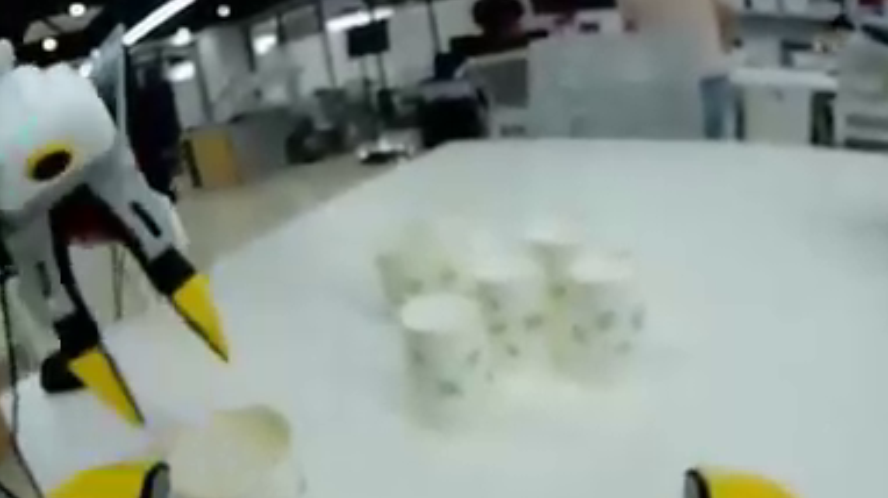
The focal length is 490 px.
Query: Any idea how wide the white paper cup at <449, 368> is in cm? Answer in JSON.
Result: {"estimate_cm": 5.5}
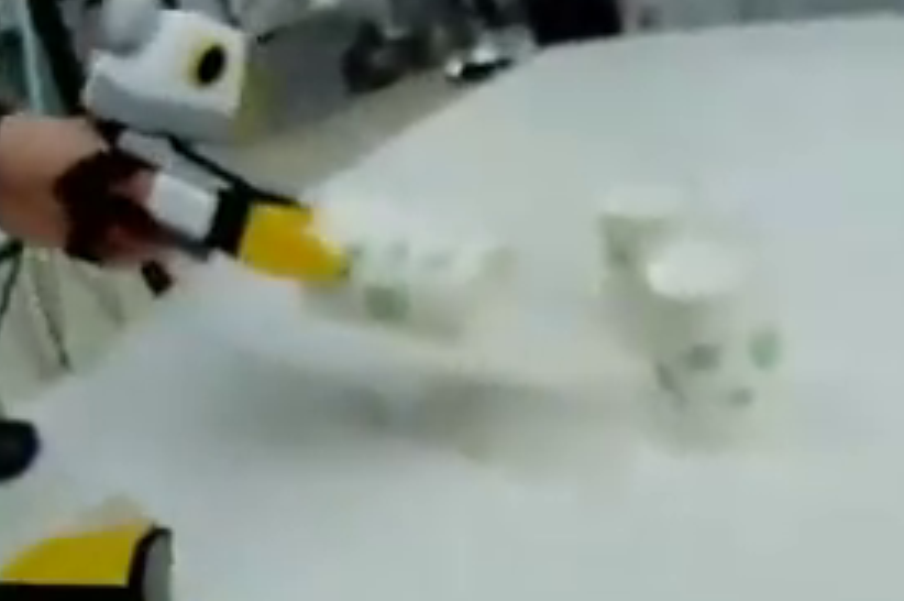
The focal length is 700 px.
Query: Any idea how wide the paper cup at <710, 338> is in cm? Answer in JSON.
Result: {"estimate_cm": 5.2}
